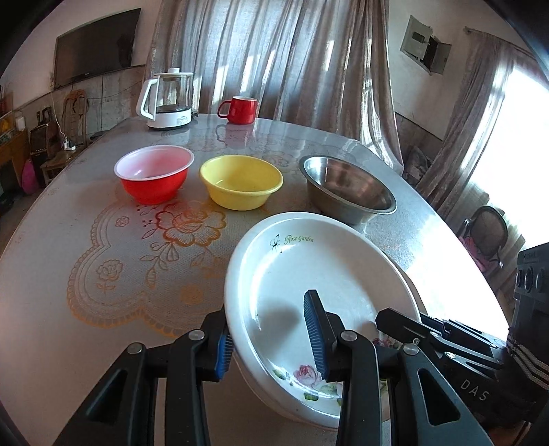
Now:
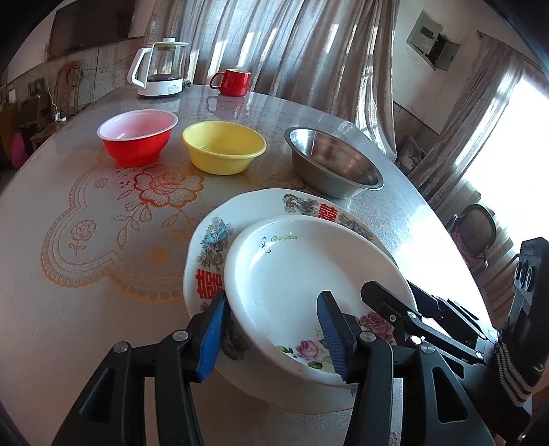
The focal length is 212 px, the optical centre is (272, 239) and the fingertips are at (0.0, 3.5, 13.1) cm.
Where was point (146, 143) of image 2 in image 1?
[165, 182]
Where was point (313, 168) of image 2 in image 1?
[328, 197]
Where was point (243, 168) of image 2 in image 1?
[262, 202]
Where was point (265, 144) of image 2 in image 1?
[281, 178]
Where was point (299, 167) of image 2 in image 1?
[314, 196]
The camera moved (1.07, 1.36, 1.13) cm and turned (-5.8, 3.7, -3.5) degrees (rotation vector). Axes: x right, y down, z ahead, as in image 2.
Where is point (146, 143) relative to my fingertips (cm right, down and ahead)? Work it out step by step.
Match in image 1: (165, 182)
Lens distortion: too large to triangulate
Depth: about 19.5 cm
Right of the camera: about -14.7 cm
Down from the camera: about -11.2 cm
Offset = (right, down, depth) - fingertips = (-14.7, -11.2, 19.5) - (0.0, 3.5, 13.1) = (-14.7, -14.7, 6.4) cm
Between the fingers? no
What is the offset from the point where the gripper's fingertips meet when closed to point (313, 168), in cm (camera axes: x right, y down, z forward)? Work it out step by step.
Match in image 1: (328, 197)
Lens distortion: too large to triangulate
Depth: about 26.1 cm
Right of the camera: about 5.3 cm
Down from the camera: about -9.3 cm
Offset = (right, down, depth) - fingertips = (5.3, -9.3, 26.1) - (0.0, 3.5, 13.1) = (5.3, -12.8, 13.0) cm
Between the fingers? no
